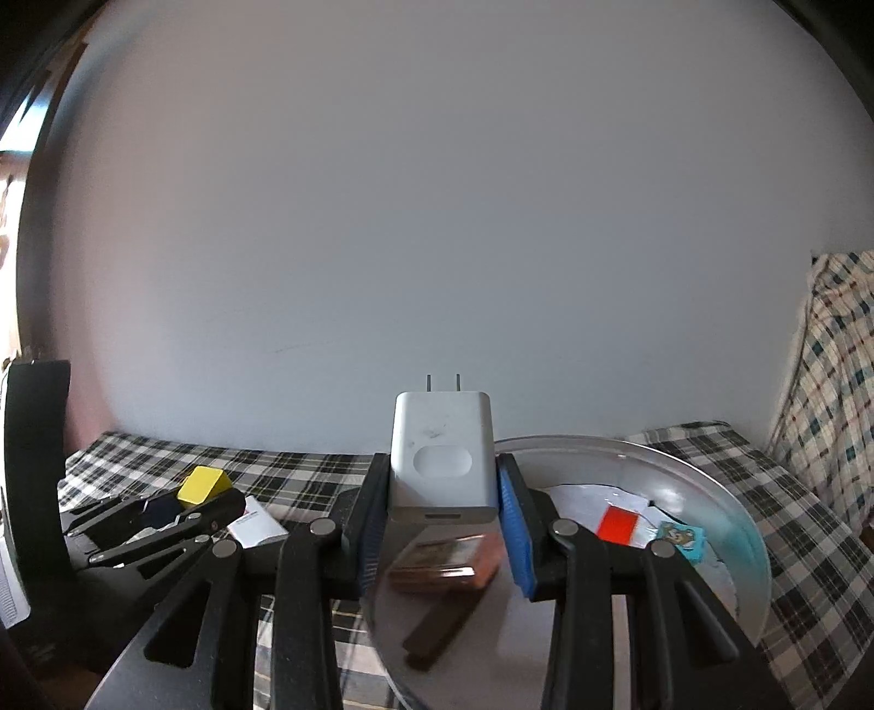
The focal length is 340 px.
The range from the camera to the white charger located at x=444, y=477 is 11 cm.
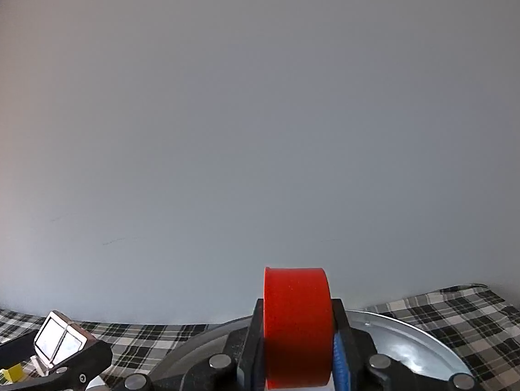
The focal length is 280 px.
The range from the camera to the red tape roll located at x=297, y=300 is 10 cm.
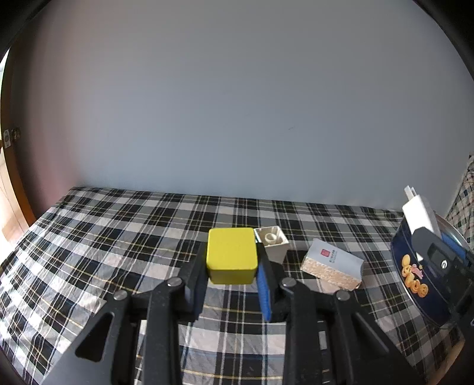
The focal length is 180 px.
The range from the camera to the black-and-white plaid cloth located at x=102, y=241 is 21 cm.
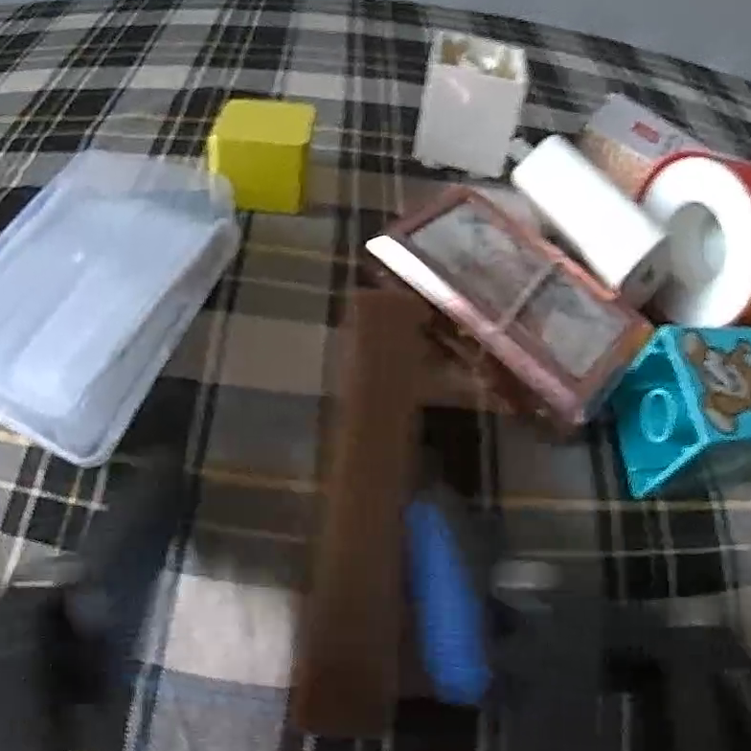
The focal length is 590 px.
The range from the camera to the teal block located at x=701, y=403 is 10 cm.
